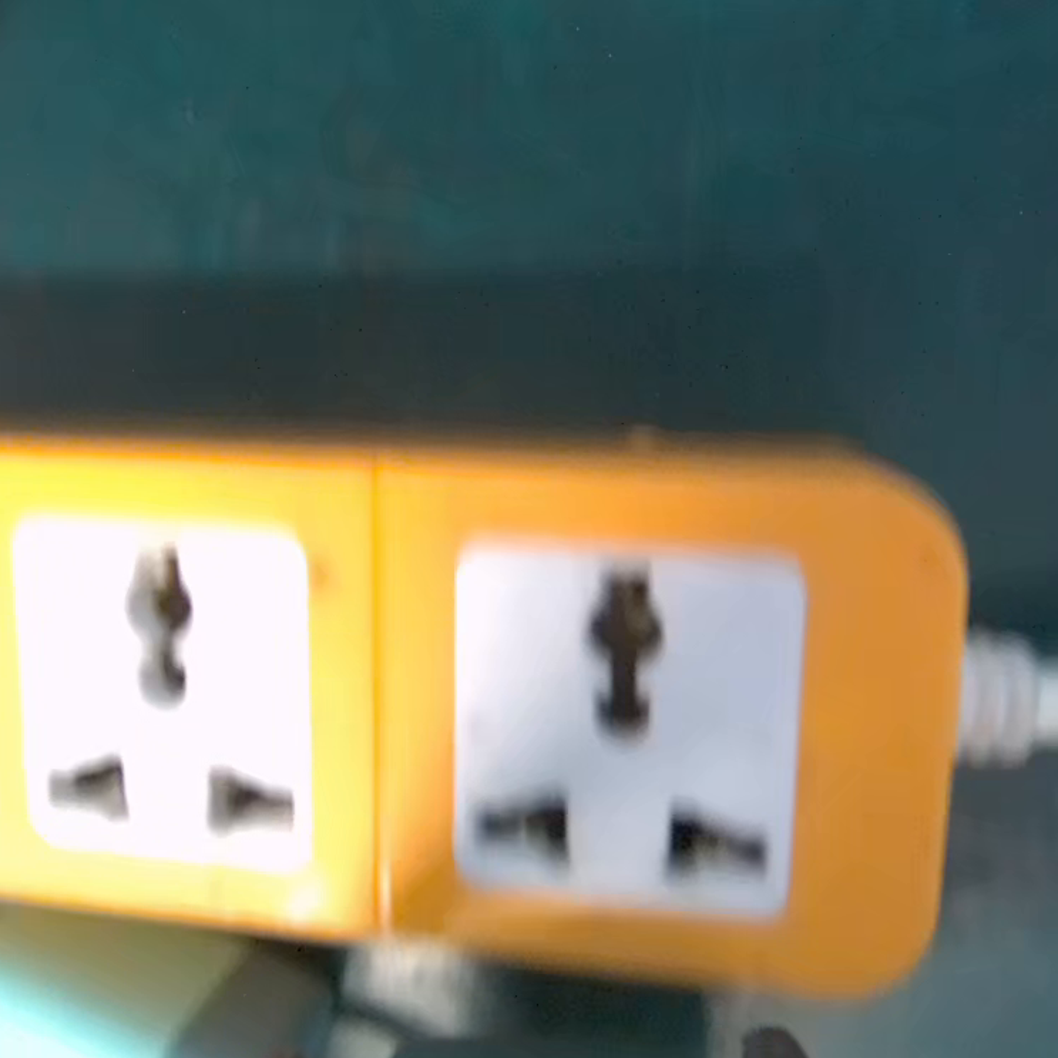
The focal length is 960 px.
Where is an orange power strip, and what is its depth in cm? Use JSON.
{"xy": [543, 706], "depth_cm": 9.8}
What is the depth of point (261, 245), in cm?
12.8
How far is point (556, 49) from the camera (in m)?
0.118
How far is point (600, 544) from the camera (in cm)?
9.5
